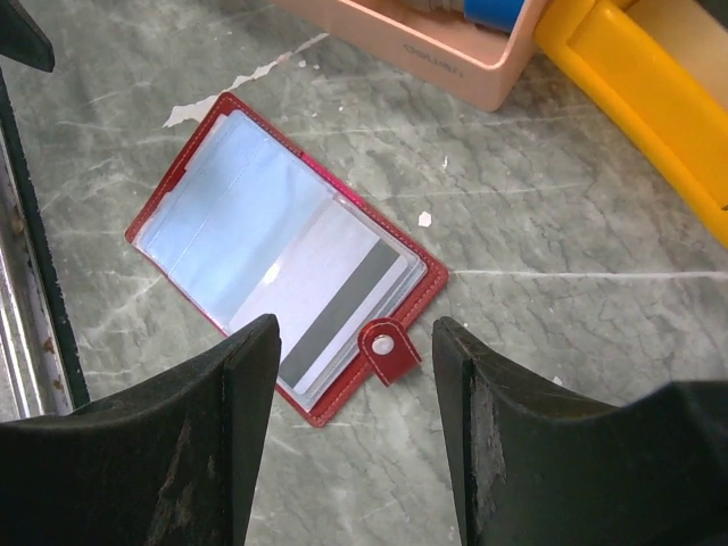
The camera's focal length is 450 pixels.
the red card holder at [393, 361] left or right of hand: right
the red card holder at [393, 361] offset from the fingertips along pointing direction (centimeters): 1.8
